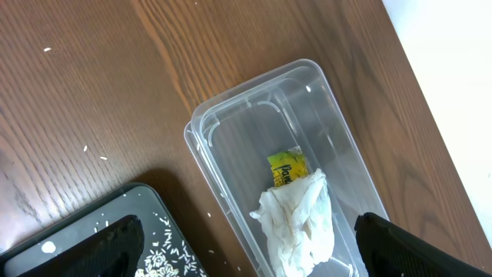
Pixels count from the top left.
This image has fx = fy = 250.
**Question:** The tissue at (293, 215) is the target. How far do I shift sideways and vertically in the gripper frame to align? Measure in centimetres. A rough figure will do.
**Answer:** Move 6 centimetres right and 14 centimetres down.

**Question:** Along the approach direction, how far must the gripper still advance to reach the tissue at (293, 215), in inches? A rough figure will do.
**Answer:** Approximately 6 inches.

